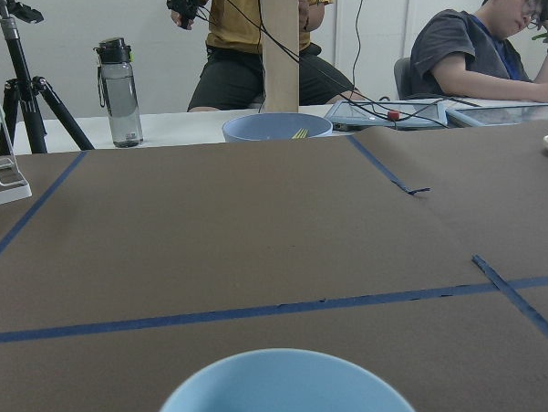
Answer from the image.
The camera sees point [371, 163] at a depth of 55 centimeters.
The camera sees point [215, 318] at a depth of 29 centimeters.
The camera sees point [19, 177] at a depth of 51 centimeters.
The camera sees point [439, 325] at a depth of 28 centimeters.
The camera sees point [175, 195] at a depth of 48 centimeters.
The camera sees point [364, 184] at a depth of 49 centimeters.
